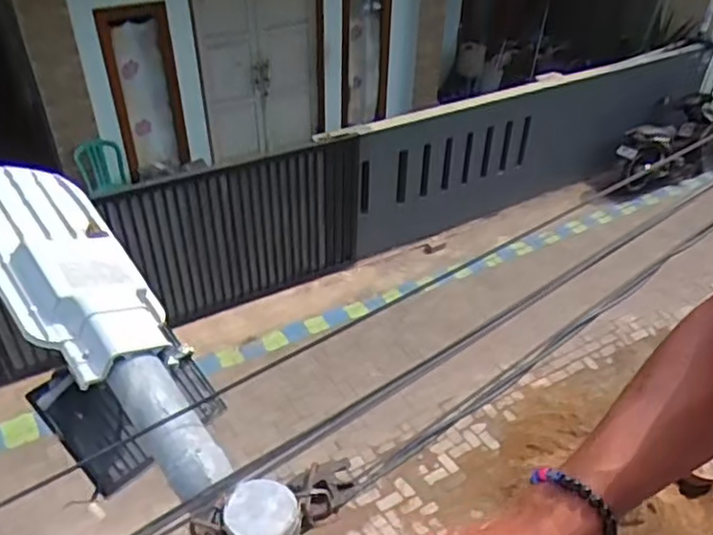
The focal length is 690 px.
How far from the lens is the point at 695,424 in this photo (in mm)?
395

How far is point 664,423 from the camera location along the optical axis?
390 millimetres

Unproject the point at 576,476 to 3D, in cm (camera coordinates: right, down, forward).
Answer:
(12.9, 12.3, 38.4)

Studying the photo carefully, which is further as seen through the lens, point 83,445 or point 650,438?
point 83,445

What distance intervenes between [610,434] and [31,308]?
23.23 inches

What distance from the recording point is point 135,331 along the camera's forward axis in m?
0.733

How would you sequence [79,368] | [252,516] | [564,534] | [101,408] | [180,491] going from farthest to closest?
[101,408] > [79,368] > [180,491] > [252,516] > [564,534]

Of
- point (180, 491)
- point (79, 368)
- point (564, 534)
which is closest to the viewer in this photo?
point (564, 534)

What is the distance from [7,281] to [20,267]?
0.019 metres

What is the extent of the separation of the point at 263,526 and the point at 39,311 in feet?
1.154

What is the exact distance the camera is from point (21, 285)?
73.8 centimetres

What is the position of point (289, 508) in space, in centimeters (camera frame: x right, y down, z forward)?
(-5.5, 19.7, 54.8)

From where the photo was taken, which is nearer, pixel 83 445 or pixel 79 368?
pixel 79 368

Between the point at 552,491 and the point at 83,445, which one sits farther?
the point at 83,445

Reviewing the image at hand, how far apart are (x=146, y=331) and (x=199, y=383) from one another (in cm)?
15.1

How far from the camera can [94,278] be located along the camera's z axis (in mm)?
750

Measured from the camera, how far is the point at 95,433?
79.9 cm

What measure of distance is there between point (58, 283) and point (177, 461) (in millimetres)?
233

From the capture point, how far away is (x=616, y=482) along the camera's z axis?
1.260 ft

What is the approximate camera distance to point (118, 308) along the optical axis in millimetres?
746

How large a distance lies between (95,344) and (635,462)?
0.533 meters

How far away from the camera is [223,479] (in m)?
0.640

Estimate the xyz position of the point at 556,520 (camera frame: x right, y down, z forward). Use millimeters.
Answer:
(115, 144, 371)
